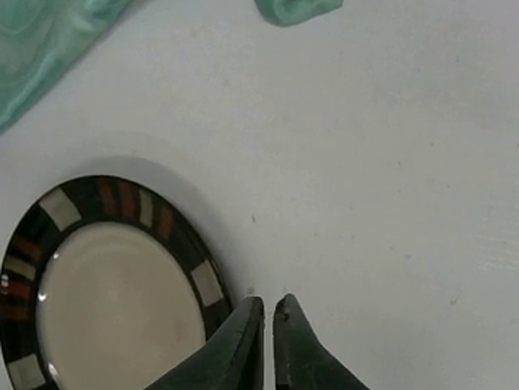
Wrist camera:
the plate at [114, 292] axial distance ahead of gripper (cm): 15.4
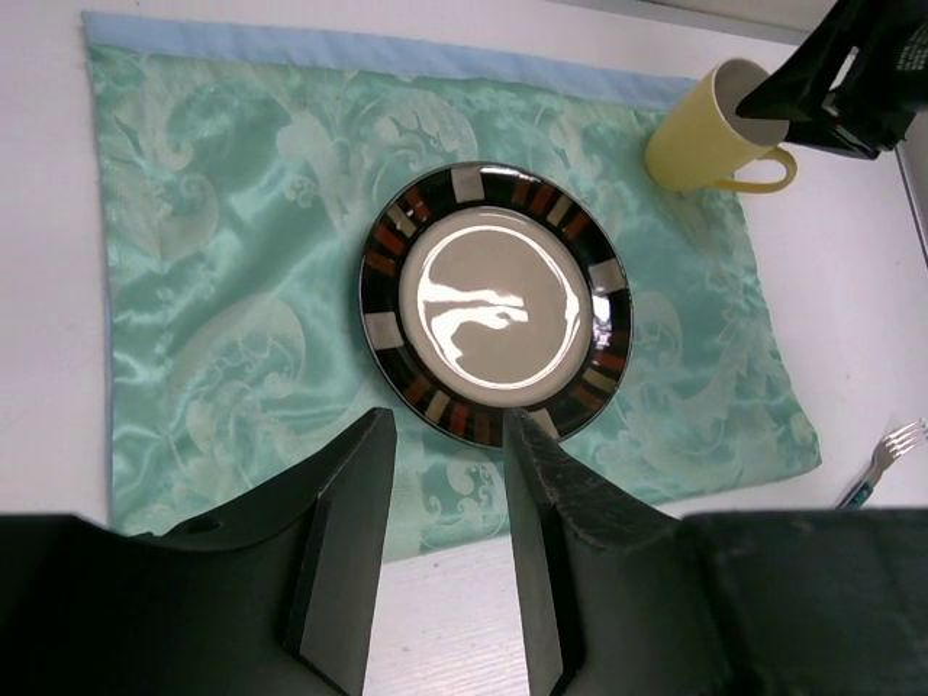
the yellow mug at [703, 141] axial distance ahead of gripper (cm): 34.4
